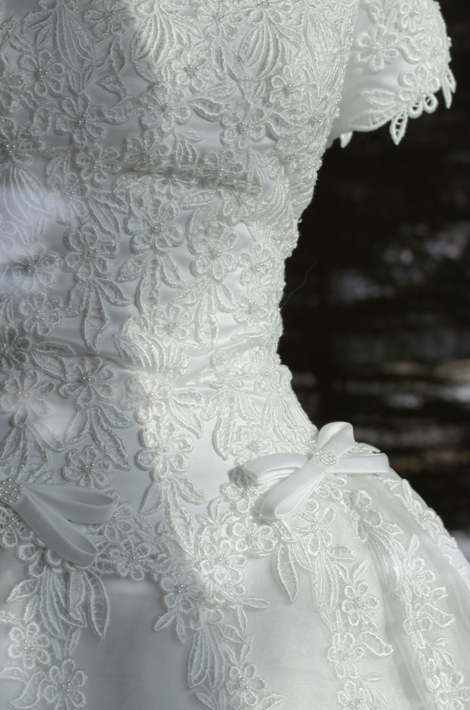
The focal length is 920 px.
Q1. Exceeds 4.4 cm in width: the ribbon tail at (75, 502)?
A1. nope

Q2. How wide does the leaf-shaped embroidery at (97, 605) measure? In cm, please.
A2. 1.3 cm

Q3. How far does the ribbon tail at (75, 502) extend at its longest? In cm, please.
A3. 5.5 cm

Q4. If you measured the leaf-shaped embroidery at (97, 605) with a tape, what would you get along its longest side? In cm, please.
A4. 4.0 cm

